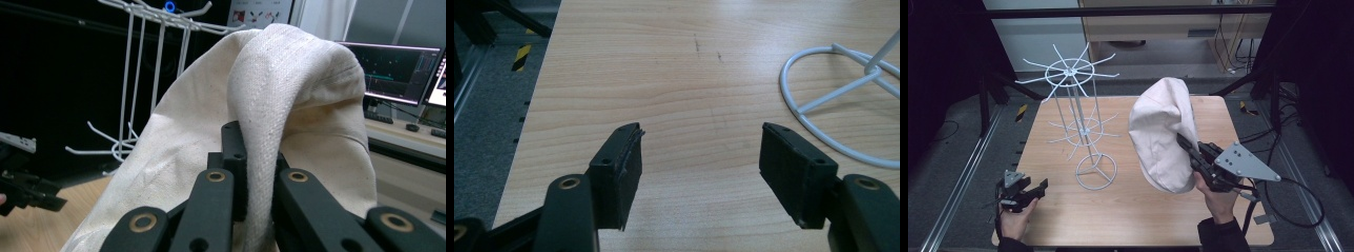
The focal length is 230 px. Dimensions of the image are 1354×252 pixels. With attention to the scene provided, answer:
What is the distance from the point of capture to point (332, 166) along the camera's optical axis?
0.459ft

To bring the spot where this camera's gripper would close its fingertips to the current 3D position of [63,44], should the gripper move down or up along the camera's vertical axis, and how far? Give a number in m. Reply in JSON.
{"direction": "up", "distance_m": 0.378}

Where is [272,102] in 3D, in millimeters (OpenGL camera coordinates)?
(18, 9, -83)

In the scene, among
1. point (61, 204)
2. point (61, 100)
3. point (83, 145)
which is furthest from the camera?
point (83, 145)

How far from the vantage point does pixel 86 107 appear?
1215 millimetres

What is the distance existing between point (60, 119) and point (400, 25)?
2268 millimetres

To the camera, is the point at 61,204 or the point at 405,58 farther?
the point at 405,58

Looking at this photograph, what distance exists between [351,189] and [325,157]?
24mm

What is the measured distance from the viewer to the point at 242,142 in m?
0.092

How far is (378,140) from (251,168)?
48.91 inches

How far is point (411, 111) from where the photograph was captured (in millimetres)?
1607

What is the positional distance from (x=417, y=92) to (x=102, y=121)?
188.1cm

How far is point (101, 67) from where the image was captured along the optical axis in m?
1.192

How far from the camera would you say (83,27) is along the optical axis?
1.064 m

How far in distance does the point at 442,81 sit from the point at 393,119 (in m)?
0.319

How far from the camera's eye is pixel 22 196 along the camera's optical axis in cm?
34.5

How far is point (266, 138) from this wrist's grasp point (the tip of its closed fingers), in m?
0.034

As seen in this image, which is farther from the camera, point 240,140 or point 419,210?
point 419,210

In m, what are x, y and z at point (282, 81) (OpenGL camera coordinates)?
(0.023, 0.017, -0.087)

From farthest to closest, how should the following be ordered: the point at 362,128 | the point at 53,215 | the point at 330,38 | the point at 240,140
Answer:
the point at 330,38, the point at 53,215, the point at 362,128, the point at 240,140

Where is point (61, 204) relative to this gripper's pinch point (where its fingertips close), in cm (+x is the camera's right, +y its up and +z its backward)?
(-29.1, -13.1, -28.5)

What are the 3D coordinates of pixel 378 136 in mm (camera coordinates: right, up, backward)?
(765, -51, -1117)

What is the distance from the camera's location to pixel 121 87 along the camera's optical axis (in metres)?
1.317

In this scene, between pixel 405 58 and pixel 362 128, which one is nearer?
pixel 362 128

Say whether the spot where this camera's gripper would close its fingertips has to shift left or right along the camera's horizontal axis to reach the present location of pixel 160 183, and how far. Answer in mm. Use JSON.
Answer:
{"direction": "left", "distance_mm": 46}

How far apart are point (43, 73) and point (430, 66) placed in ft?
6.708

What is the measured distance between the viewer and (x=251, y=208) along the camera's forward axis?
0.251 ft
